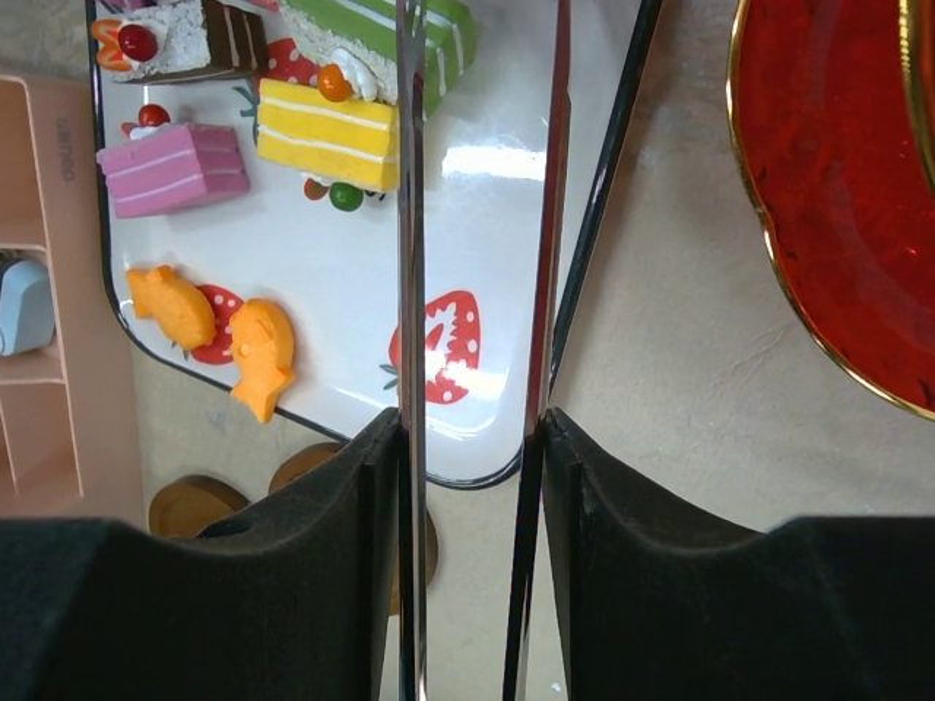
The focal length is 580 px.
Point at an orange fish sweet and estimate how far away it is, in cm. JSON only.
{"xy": [260, 329], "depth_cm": 28.8}
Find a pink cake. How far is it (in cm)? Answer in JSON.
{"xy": [186, 167], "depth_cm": 26.2}
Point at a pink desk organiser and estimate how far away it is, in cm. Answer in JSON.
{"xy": [69, 451], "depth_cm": 37.8}
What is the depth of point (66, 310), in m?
0.317
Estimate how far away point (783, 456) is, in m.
0.231
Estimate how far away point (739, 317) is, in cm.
22.1
